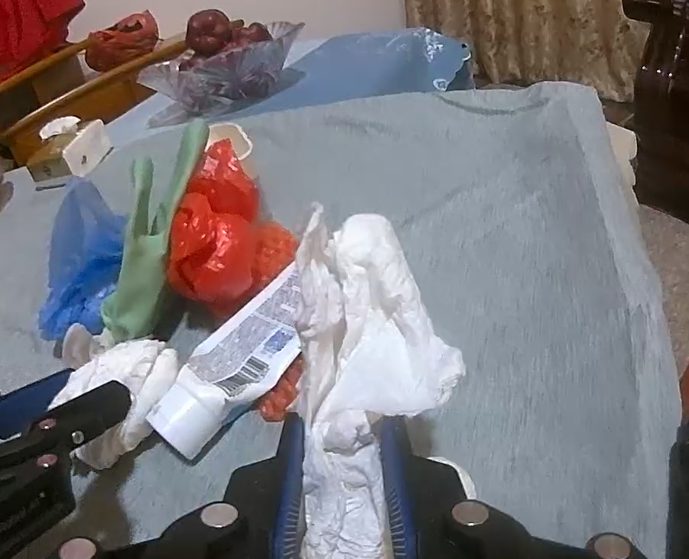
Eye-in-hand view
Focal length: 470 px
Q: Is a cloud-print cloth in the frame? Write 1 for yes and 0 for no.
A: 0
Q: Can the camera see the white crumpled bag right now? Write 1 for yes and 0 for no.
A: 1
